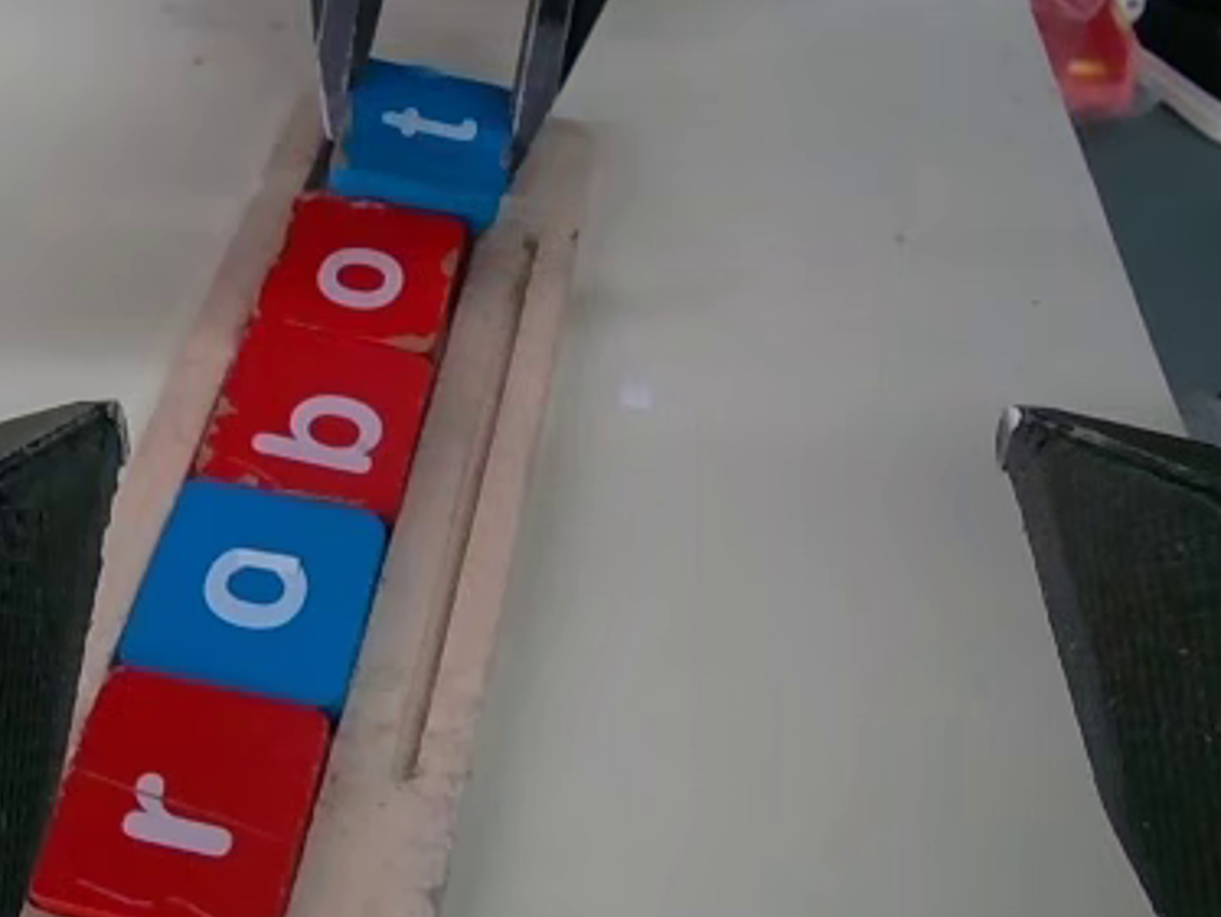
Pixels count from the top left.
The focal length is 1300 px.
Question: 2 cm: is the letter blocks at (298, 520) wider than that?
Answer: yep

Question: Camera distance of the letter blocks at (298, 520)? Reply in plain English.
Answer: From where the picture was taken, the letter blocks at (298, 520) is about 19.0 cm away.

